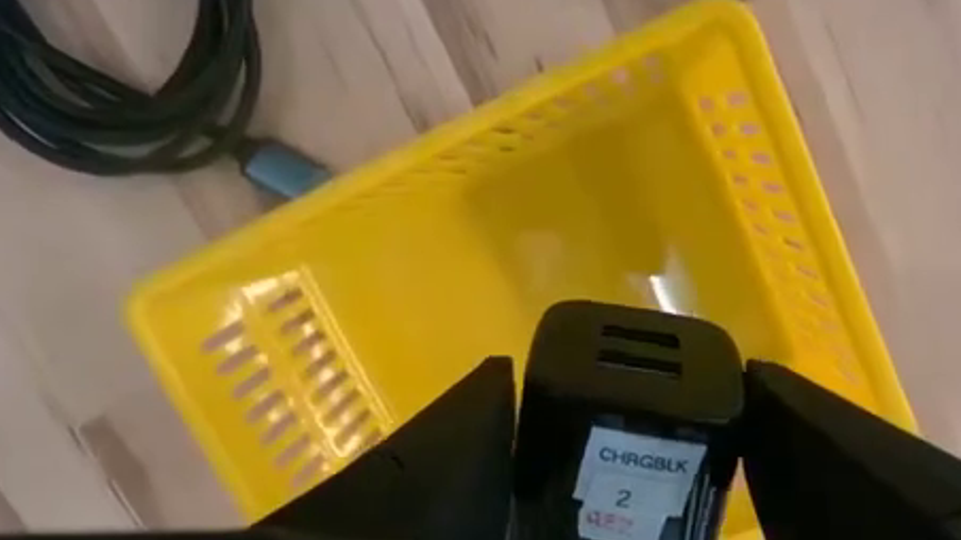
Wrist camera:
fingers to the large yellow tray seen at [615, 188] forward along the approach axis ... 98 millimeters.
